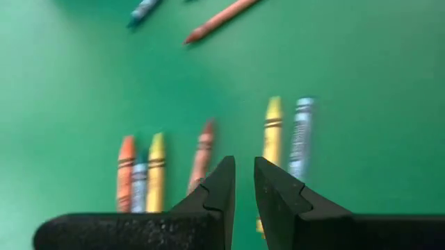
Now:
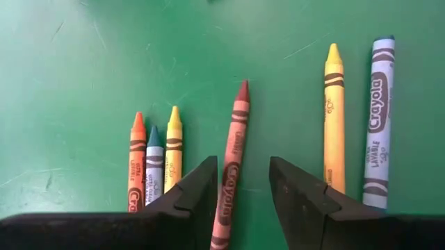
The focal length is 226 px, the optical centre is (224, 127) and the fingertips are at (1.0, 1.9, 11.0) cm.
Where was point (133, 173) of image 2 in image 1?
[123, 185]
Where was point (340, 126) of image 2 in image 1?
[277, 155]
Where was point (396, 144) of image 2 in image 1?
[311, 171]
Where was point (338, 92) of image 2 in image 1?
[278, 132]
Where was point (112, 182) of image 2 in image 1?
[102, 192]
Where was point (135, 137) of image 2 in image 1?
[126, 156]
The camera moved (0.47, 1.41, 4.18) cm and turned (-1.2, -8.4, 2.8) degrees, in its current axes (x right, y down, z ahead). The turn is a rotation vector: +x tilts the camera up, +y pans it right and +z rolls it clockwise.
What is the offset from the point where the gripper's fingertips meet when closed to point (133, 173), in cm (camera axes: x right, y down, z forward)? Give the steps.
Same point in image 1: (123, 185)
Lens distortion: small
With the camera's turn undone = (123, 185) rotated by (1.2, 8.4, -2.8) degrees = (164, 181)
Disparity in x = 164 − 133 = 31 px
Pixels from centre = 164 − 224 = -60 px
Depth = (focal length × move right − pixels from centre × move ahead) / disparity = (226 × 0.47 − (-60) × 4.18) / 31 = (106.22 − (-250.8)) / 31 = 357.02 / 31 = 11.5 cm
Right of the camera = (x − centre x) × depth / focal length = (133 − 224) × 11.5 / 226 = -4.6 cm
Down from the camera = (y − centre y) × depth / focal length = (173 − 127) × 11.5 / 226 = 2.3 cm
From the fingertips = (right, down, depth) − fingertips = (-4.6, 2.3, 11.5) − (1.0, 1.9, 11.0) = (-5.6, 0.4, 0.5) cm
Between the fingers? no
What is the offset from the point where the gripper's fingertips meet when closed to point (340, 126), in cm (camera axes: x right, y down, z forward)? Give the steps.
Same point in image 1: (277, 155)
Lens distortion: small
With the camera's turn undone = (277, 155) rotated by (1.2, 8.4, -2.8) degrees = (315, 148)
Disparity in x = 315 − 340 = -25 px
Pixels from centre = 315 − 224 = 91 px
Depth = (focal length × move right − pixels from centre × move ahead) / disparity = (226 × 0.47 − 91 × 4.18) / (-25) = (106.22 − 380.38) / (-25) = -274.16 / (-25) = 11.0 cm
Right of the camera = (x − centre x) × depth / focal length = (340 − 224) × 11.0 / 226 = 5.6 cm
Down from the camera = (y − centre y) × depth / focal length = (126 − 127) × 11.0 / 226 = 0.0 cm
From the fingertips = (right, down, depth) − fingertips = (5.6, 0.0, 11.0) − (1.0, 1.9, 11.0) = (4.6, -1.9, 0.0) cm
Between the fingers? maybe
